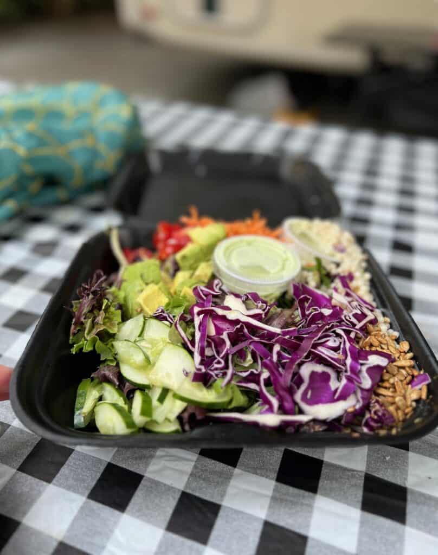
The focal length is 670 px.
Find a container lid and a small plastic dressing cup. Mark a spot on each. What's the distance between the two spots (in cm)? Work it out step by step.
Container lid: pixel (221, 186), depth ≈ 63.1 cm
Small plastic dressing cup: pixel (256, 265), depth ≈ 46.3 cm
Gap in the image plane ≈ 8.1 cm
Depth gap = 63.1 − 46.3 = 16.8 cm
Straight-line distance = √(gap in the image plane² + depth gap²) = √(8.1² + 16.8²) = 18.7 cm
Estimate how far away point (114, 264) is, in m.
0.493
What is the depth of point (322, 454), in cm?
40.3
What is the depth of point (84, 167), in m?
0.645
